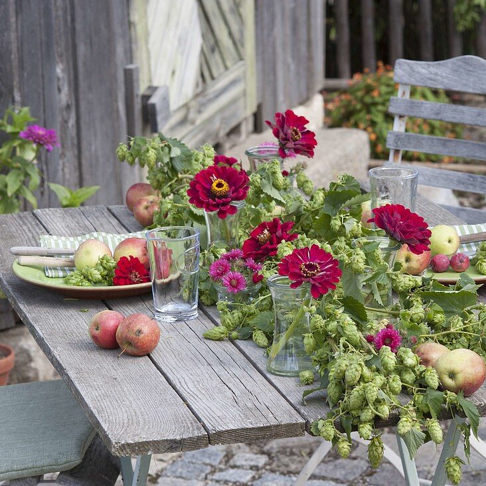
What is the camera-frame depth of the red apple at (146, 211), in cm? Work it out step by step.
Opposite edges: (146, 195), (146, 227)
Actual size parallel to the image plane: about 8.3 cm
Size in the image = 227 - 195 = 32 px
Focal length: about 1620 px
Depth = focal length * actual size / size in the image = 1620 * 8.3 / 32 = 420.2 cm
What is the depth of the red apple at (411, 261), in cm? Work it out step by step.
Opposite edges: (395, 256), (429, 265)
Actual size parallel to the image plane: about 7.6 cm
Size in the image = sqrt((429 - 395)^2 + (265 - 256)^2) = 35 px
Depth = focal length * actual size / size in the image = 1620 * 7.6 / 35 = 351.8 cm
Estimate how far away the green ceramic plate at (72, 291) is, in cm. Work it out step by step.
Opposite edges: (12, 270), (151, 291)
Actual size parallel to the image plane: about 30.3 cm
Size in the image = sqrt((151 - 12)^2 + (291 - 270)^2) = 141 px
Depth = focal length * actual size / size in the image = 1620 * 30.3 / 141 = 348.1 cm
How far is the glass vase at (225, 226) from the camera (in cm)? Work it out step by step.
Opposite edges: (232, 201), (232, 248)
Actual size parallel to the image plane: about 10.7 cm
Size in the image = 248 - 201 = 47 px
Depth = focal length * actual size / size in the image = 1620 * 10.7 / 47 = 368.8 cm
